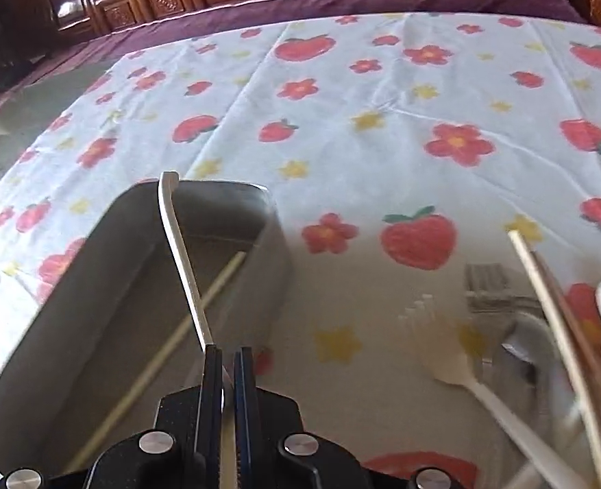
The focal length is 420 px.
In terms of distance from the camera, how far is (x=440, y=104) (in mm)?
361

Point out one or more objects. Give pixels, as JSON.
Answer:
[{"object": "white knife", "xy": [181, 254]}]

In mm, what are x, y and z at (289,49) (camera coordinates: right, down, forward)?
(-7, -253, 511)

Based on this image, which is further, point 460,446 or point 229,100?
point 229,100

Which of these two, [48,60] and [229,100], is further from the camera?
[48,60]

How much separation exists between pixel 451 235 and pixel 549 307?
0.084 metres

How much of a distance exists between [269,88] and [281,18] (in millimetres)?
613

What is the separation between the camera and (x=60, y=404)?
22.7 centimetres

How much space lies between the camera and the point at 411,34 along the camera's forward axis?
47.7cm

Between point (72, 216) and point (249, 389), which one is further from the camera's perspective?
point (72, 216)

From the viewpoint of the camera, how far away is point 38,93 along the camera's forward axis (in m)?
0.725

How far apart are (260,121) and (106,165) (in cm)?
17.5

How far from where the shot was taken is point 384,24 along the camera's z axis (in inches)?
20.31

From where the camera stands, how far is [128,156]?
0.419 m

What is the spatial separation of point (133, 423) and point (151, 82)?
49.1 centimetres

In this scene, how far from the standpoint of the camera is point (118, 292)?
0.911 ft

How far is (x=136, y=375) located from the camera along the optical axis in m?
0.236

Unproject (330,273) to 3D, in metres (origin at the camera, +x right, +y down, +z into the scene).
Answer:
(0.019, 0.018, 0.264)
